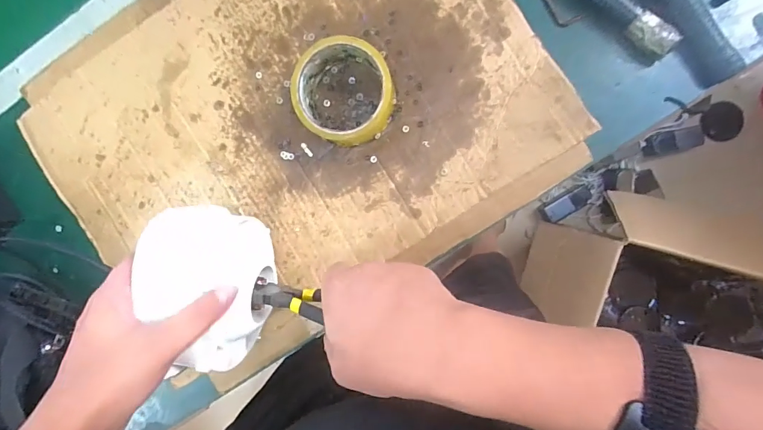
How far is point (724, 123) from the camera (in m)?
1.010
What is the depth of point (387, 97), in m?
0.349
